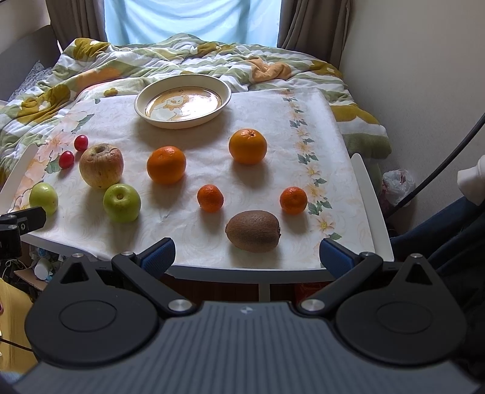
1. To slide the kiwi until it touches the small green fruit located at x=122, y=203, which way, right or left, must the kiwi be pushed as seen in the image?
left
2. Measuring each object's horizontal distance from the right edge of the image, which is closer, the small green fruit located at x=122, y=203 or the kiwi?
the kiwi
